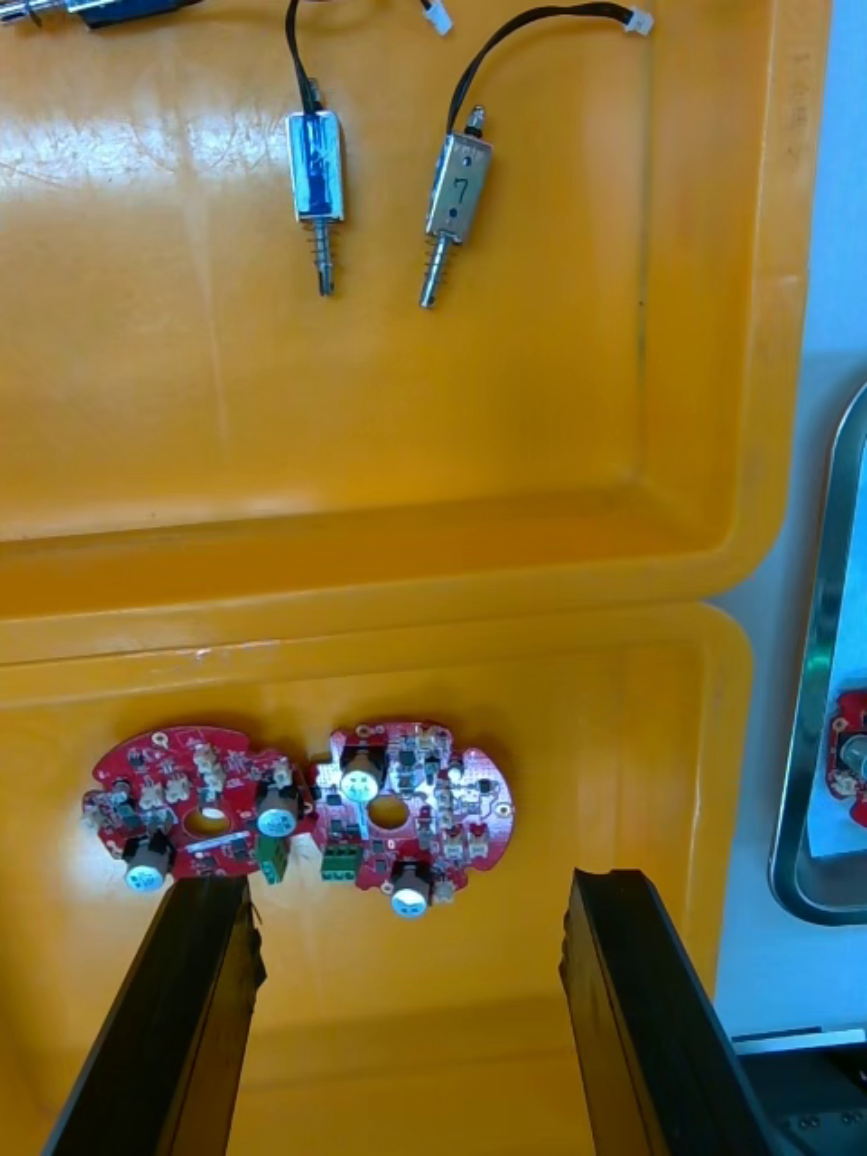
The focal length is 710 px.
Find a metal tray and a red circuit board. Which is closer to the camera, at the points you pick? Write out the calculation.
Metal tray: pixel (817, 860), depth ~ 33.4 cm
Red circuit board: pixel (179, 784), depth ~ 28.8 cm
Compare the depths: 28.8 < 33.4
Closer: red circuit board
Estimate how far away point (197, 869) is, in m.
0.315
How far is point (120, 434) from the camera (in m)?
0.254
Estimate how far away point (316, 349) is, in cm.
24.9
